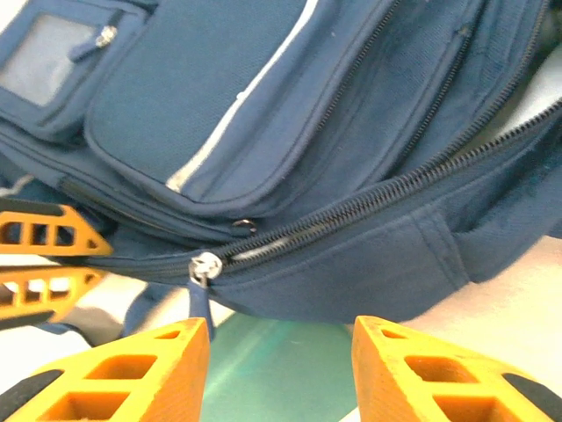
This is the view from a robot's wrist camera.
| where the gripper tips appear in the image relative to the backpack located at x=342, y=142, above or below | Below |
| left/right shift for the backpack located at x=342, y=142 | Right: 2.7 centimeters |
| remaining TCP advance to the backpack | 9.1 centimeters |
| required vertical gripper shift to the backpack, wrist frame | Up: 3.1 centimeters |
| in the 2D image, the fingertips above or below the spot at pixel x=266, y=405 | Above |
